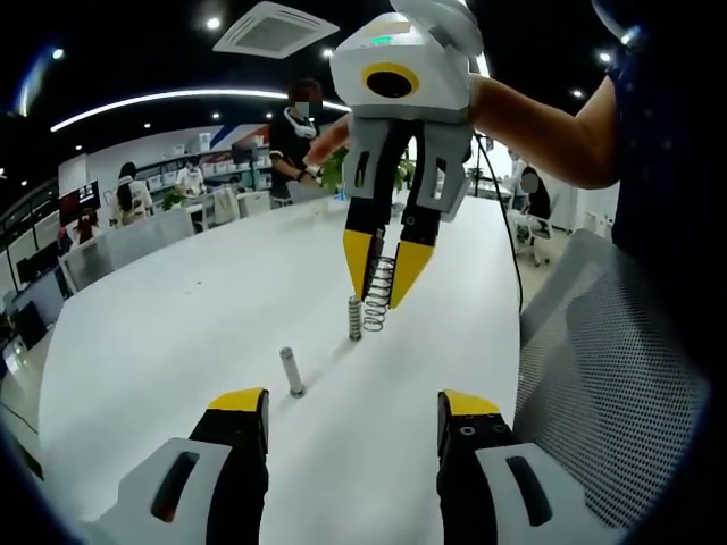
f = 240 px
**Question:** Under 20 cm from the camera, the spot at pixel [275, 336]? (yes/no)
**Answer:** no

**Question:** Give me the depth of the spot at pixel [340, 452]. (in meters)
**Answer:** ~0.16 m

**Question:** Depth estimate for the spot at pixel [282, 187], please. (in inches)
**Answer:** ~58 in

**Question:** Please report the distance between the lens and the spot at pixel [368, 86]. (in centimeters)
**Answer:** ~9 cm

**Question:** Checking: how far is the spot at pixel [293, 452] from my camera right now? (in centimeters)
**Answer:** ~16 cm

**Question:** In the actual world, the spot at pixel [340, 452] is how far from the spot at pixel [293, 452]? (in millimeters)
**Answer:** ~39 mm

